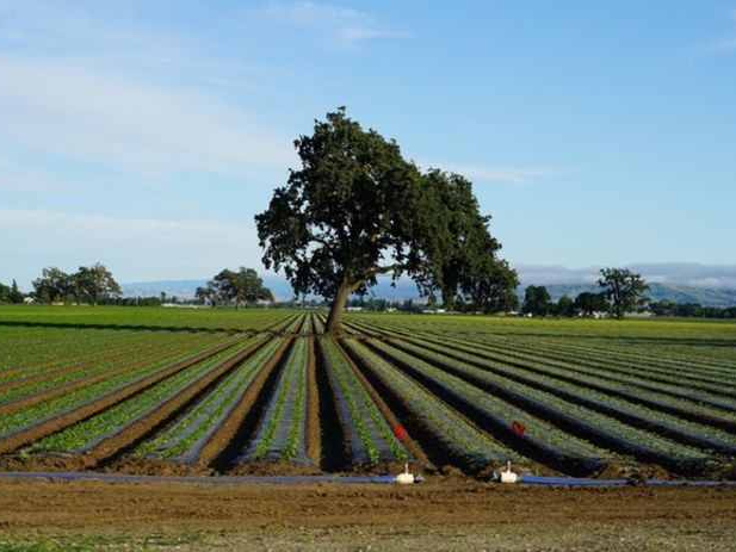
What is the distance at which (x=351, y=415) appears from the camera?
22.4 m

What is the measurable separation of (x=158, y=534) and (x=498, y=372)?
28.2 metres

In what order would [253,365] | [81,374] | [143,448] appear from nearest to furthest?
1. [143,448]
2. [81,374]
3. [253,365]

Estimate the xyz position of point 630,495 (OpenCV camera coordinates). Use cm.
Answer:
(400, 335, 1410)

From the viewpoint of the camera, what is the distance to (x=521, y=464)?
1625 cm

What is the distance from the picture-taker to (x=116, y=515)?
465 inches

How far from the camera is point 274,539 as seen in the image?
10.7m

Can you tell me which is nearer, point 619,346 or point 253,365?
point 253,365

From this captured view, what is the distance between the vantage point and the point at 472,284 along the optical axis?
6431cm

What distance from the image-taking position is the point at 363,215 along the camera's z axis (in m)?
59.2

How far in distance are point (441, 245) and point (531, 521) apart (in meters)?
46.8

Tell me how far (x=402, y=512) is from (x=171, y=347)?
39.0 meters

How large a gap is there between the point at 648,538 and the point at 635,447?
25.2ft

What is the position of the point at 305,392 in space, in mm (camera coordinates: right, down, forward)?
(-1867, 3515, 27543)

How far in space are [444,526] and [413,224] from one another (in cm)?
4551

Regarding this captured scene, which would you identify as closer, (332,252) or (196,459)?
(196,459)

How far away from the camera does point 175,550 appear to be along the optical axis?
987 centimetres

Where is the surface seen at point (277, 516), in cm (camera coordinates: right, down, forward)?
(-120, 318, 1209)

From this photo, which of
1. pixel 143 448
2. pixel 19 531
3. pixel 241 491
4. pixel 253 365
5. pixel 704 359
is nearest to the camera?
pixel 19 531

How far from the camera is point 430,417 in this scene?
22.2 m

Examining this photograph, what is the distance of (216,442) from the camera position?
18170 mm

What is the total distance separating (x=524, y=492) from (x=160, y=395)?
47.0 feet

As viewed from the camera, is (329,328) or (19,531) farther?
(329,328)
